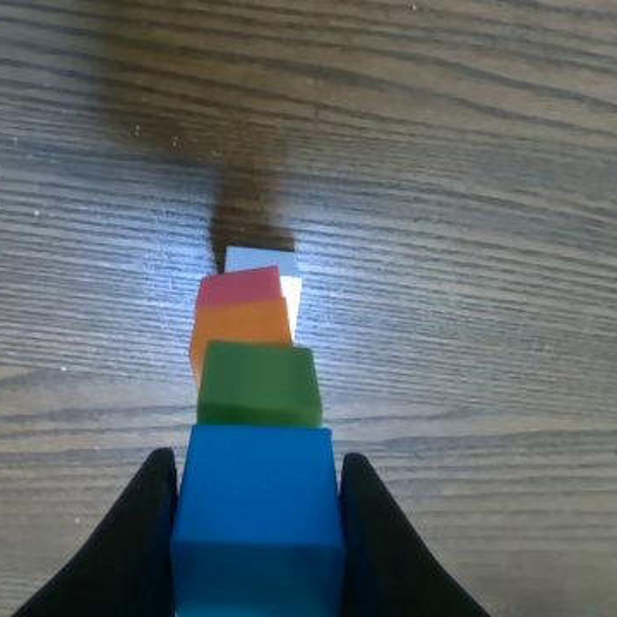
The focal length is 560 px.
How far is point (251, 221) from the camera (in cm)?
20.4
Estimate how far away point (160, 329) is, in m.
0.22
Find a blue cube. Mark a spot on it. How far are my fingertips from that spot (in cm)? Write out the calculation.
Where the fingertips would meet: at (251, 487), depth ≈ 9.9 cm
Blue cube: at (257, 533), depth ≈ 7.9 cm
Forward = object depth − fingertip depth = 7.9 − 9.9 = -2.0 cm
Right of the fingertips ≈ 0.1 cm
Down from the fingertips ≈ 0.0 cm
Distance = √(forward² + right² + down²) = √((-2.0)² + 0.1² + 0.0²) = 2.0 cm
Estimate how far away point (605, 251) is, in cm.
21.0
